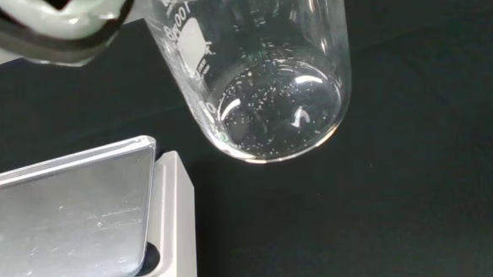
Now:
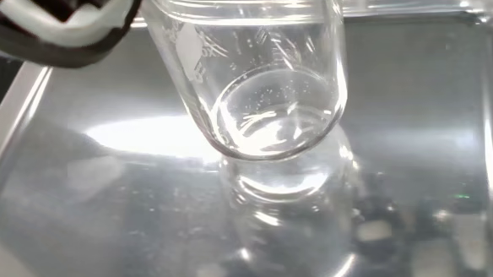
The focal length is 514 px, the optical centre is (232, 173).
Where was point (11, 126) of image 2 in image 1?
out of view
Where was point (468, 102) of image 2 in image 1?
[143, 175]
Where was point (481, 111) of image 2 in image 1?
[147, 177]
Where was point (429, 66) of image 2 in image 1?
[132, 166]
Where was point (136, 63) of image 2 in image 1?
[8, 195]
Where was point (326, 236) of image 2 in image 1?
[87, 234]
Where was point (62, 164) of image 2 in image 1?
out of view
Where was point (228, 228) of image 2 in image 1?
[49, 243]
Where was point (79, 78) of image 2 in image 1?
out of view
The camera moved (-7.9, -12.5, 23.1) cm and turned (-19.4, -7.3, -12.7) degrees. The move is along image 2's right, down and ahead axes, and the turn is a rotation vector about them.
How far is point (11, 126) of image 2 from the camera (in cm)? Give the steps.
Same point in image 1: out of view, so can't triangulate
Depth by eye ≈ 21.0 cm
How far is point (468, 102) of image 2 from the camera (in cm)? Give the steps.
Same point in image 1: (143, 175)
Lens distortion: small
With the camera's turn undone = (143, 175) rotated by (19.4, 7.3, 12.7) degrees = (228, -17)
Parallax in x = 228 - 468 = -240 px
Pixels from centre = 228 - 232 = -4 px
Depth = (focal length × move right - pixels from centre × move ahead) / parallax = (514 × (-7.9) - (-4) × 23.1) / (-240) = (-4060.6 - (-92.4)) / (-240) = -3968.2 / (-240) = 16.5 cm
